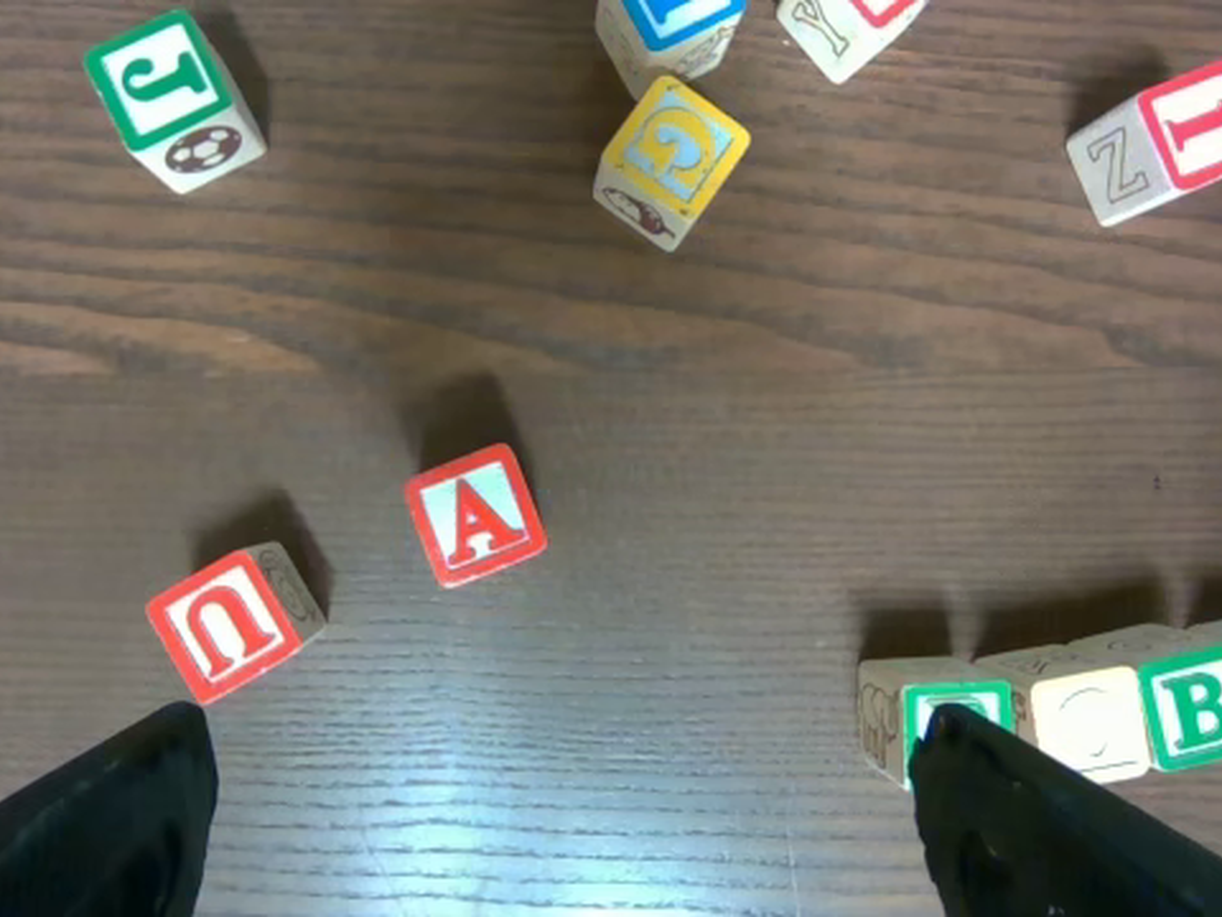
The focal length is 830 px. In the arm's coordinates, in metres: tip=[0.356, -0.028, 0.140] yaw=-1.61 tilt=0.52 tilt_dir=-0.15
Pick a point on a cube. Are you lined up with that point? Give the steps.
Cube: pixel (238, 615)
Where the gripper would land: (521, 604)
Offset right in the image ~ -0.073 m
Offset up in the image ~ 0.000 m
Image right, in the arm's axes = (cos(yaw), sin(yaw)) = (cos(-1.61), sin(-1.61)) = (-0.039, -0.999)
Image up, in the arm's axes = (-sin(yaw), cos(yaw)) = (0.999, -0.039)
Move = offset right * image right + offset up * image up = -0.073 * (-0.039, -0.999) + 0.000 * (0.999, -0.039) = (0.003, 0.073) m
Target = tip + move = (0.356, -0.028) + (0.003, 0.073) = (0.359, 0.045) m
Length of the move = sqrt(0.003**2 + 0.073**2) = 0.073 m
Lined up (within 0.02 m)? 0.073 >= 0.02, so no
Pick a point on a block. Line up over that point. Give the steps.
Block: pixel (192, 138)
Where the gripper would land: (521, 604)
Offset right in the image ~ -0.090 m
Offset up in the image ~ 0.126 m
Image right, in the arm's axes = (cos(yaw), sin(yaw)) = (cos(-1.61), sin(-1.61)) = (-0.039, -0.999)
Image up, in the arm's axes = (-sin(yaw), cos(yaw)) = (0.999, -0.039)
Move = offset right * image right + offset up * image up = -0.090 * (-0.039, -0.999) + 0.126 * (0.999, -0.039) = (0.129, 0.085) m
Target = tip + move = (0.356, -0.028) + (0.129, 0.085) = (0.485, 0.057) m
Length of the move = sqrt(0.129**2 + 0.085**2) = 0.154 m
Lined up to begin with (within 0.02 m)? 0.154 >= 0.02, so no
